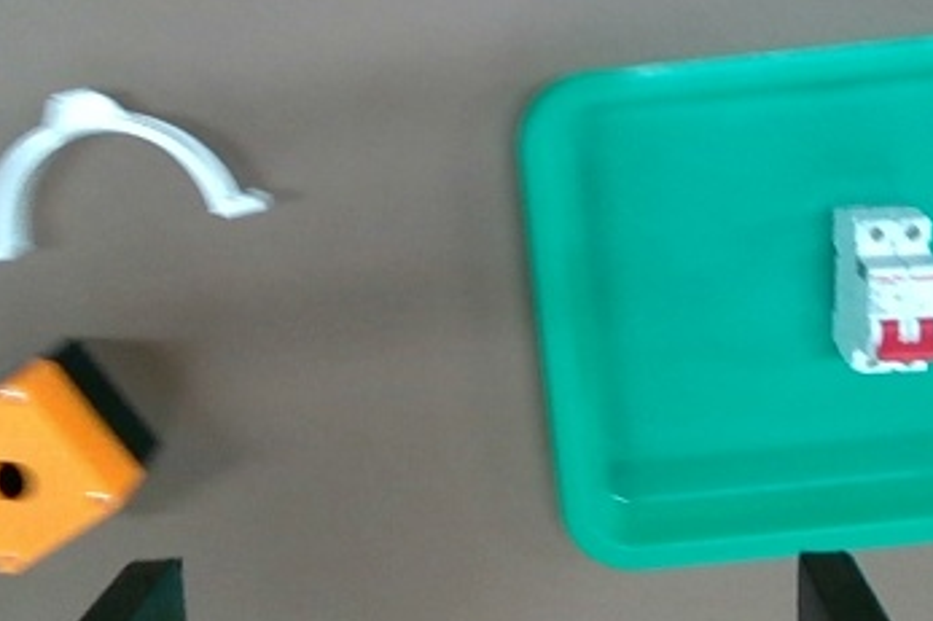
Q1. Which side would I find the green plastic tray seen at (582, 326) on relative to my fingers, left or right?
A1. Right.

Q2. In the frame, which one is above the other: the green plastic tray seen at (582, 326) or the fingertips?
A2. The green plastic tray seen at (582, 326).

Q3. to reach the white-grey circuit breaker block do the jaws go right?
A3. Yes.

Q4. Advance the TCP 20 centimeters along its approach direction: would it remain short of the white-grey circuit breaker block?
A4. Yes.

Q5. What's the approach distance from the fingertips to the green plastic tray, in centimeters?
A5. 36.5 centimeters.

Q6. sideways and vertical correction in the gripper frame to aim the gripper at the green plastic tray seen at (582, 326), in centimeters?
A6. 2.5 centimeters to the right, 5.0 centimeters down.

